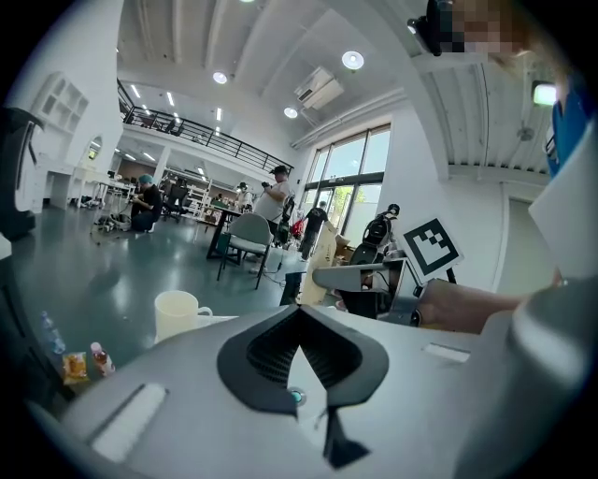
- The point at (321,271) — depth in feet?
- Roughly 0.6 ft.
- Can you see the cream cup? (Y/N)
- Y.
